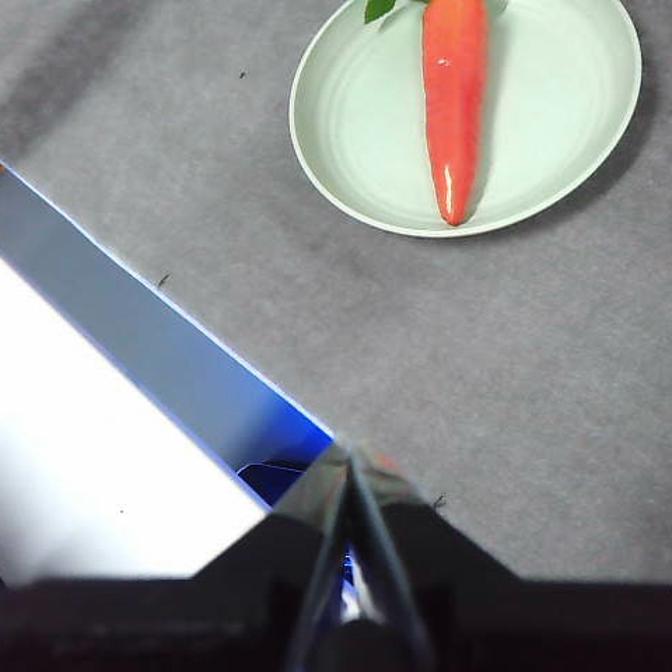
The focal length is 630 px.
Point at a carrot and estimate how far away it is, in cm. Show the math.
Location: (454, 28)
Edge pixels: (426, 112), (480, 112)
Apparent span = 480 − 426 = 54 px
Real span ≈ 3.1 cm
Distance = focal length × real span / apparent span = 630 × 3.1 / 54 = 36.2 cm
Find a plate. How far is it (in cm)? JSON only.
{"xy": [566, 56], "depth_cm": 37.1}
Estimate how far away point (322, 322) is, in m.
0.362
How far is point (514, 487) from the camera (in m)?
0.306
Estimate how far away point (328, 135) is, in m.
0.404
